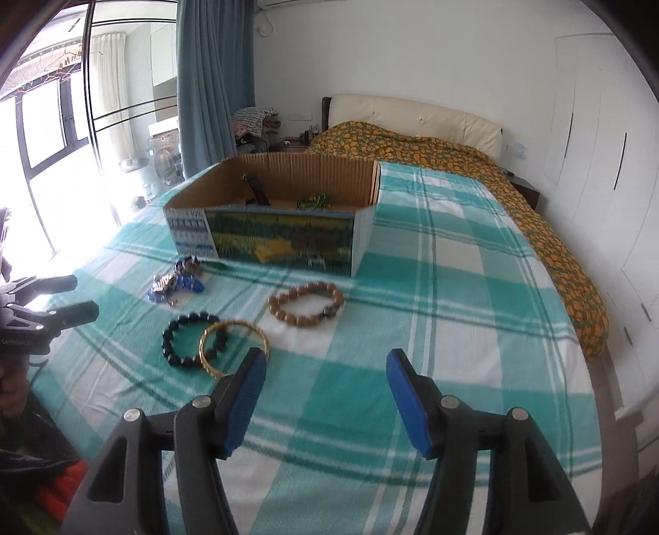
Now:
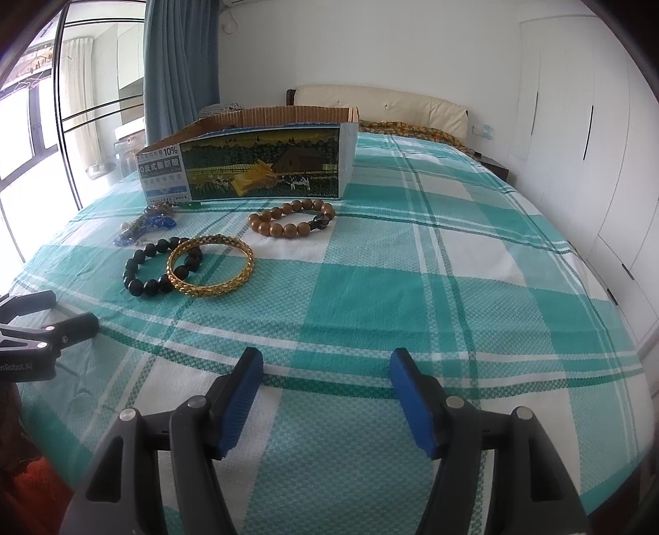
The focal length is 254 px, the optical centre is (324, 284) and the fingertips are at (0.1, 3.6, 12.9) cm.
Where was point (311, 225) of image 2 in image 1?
[320, 317]
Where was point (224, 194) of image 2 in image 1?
[248, 258]
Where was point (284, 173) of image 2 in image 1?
[302, 251]
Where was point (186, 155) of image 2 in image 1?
[211, 221]
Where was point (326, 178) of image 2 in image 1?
[340, 260]
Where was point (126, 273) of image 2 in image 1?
[164, 343]
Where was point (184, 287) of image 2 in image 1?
[214, 373]
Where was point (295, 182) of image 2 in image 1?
[312, 259]
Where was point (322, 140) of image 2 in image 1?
[337, 227]
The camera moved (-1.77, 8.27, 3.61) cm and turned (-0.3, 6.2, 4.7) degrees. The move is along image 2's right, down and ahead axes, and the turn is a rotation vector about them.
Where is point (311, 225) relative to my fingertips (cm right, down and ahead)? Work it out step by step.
Match in image 1: (320, 317)
Lens distortion: small
With the camera's turn undone = (320, 317) rotated by (0.3, -6.2, -4.7) degrees = (295, 317)
Disparity in y = 317 - 225 = 92 px
Pixels from centre = 317 - 284 = 33 px
Depth = (focal length * move down - pixels from centre * move ahead) / disparity = (254 * 8.27 - 33 * 3.61) / 92 = (2100.58 - 119.13) / 92 = 1981.45 / 92 = 21.5 cm
Right of the camera = (x - centre x) * depth / focal length = (311 - 324) * 21.5 / 254 = -1.1 cm
Down from the camera = (y - centre y) * depth / focal length = (225 - 284) * 21.5 / 254 = -5.0 cm
From the fingertips = (right, down, depth) - fingertips = (-1.1, -5.0, 21.5) - (0.1, 3.6, 12.9) = (-1.2, -8.6, 8.6) cm
Between the fingers? no
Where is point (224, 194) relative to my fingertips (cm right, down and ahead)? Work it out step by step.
Match in image 1: (248, 258)
Lens distortion: too large to triangulate
Depth: about 27.1 cm
Right of the camera: about -12.0 cm
Down from the camera: about -10.8 cm
From the fingertips = (right, down, depth) - fingertips = (-12.0, -10.8, 27.1) - (0.1, 3.6, 12.9) = (-12.1, -14.4, 14.2) cm
Between the fingers? no
